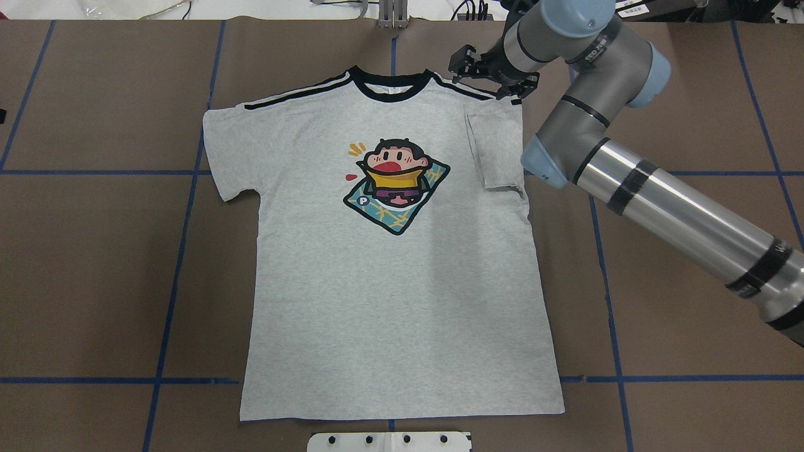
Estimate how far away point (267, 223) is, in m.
0.85
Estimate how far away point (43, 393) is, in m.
0.74
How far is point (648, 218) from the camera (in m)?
0.55
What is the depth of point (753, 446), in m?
0.73
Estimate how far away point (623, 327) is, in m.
0.79
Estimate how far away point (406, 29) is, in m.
1.03
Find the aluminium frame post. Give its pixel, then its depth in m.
(392, 14), 0.992 m
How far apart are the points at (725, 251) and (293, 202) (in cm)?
69.4
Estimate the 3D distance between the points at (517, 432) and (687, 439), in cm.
28.2
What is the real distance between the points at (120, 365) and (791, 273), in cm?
97.1
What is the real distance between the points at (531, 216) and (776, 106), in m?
0.64
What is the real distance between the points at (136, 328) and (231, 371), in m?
0.19
